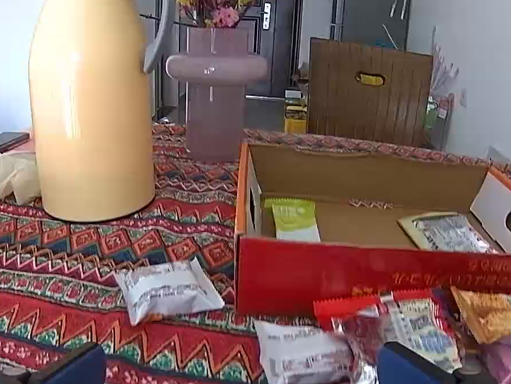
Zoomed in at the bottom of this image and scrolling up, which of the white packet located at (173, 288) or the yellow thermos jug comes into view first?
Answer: the white packet
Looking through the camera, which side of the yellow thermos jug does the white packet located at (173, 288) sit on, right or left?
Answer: right
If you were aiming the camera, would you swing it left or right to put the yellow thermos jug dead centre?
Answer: left
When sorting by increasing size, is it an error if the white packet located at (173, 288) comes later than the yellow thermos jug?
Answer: yes
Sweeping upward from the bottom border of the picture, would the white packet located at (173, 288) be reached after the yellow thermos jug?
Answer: no
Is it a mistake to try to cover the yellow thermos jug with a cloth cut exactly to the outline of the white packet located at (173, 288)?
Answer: yes
